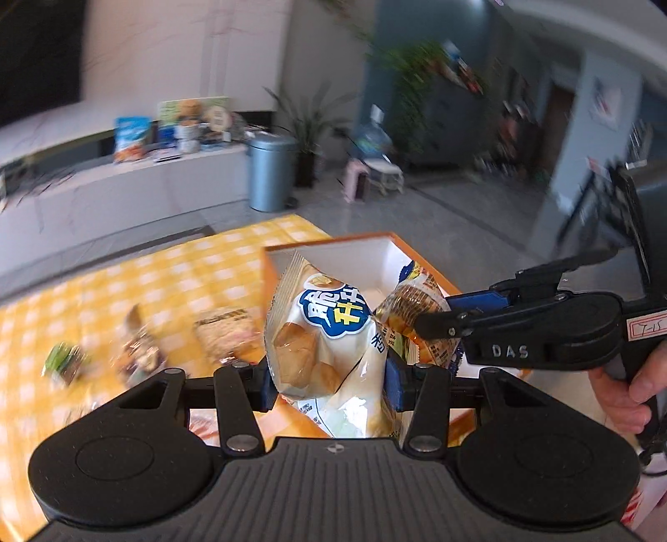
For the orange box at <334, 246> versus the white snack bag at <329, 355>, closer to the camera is the white snack bag.
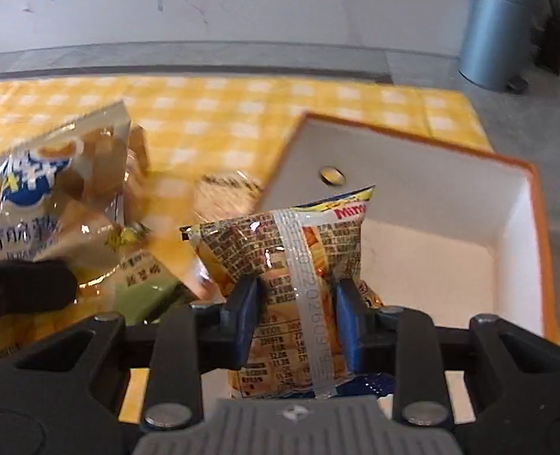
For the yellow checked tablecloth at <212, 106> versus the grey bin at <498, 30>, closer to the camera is the yellow checked tablecloth.
